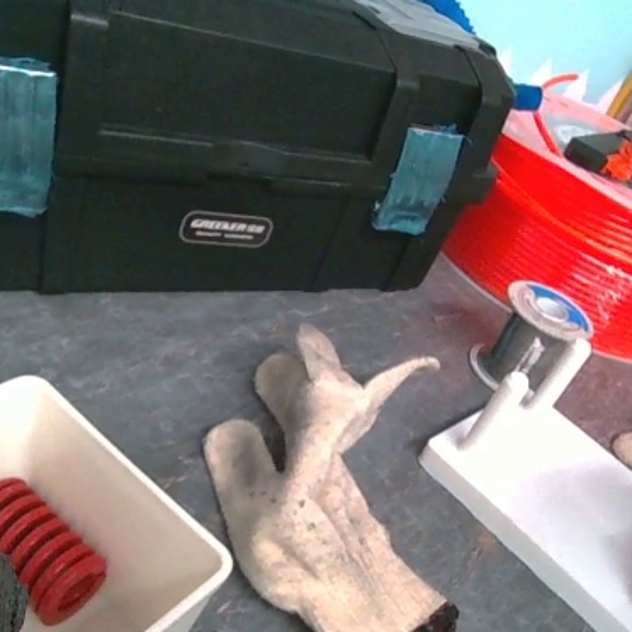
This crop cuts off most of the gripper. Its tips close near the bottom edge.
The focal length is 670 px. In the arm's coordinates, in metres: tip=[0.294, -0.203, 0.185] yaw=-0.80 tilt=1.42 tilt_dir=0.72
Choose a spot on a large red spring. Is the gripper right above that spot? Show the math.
Large red spring: pixel (33, 551)
Going straight down, the gripper lands: below the image
Offset right in the image ≈ -0.078 m
Offset up in the image ≈ 0.102 m
Image right, in the arm's axes = (cos(yaw), sin(yaw)) = (cos(-0.80), sin(-0.80)) = (0.697, -0.717)
Image up, in the arm's axes = (-sin(yaw), cos(yaw)) = (0.717, 0.697)
Move = offset right × image right + offset up × image up = -0.078 × (0.697, -0.717) + 0.102 × (0.717, 0.697) = (0.019, 0.127) m
Target = tip + move = (0.294, -0.203) + (0.019, 0.127) = (0.313, -0.076) m
Length of the move = √(0.019² + 0.127²) = 0.128 m
Lined up (within 0.02 m)? 0.128 ≥ 0.02, so no
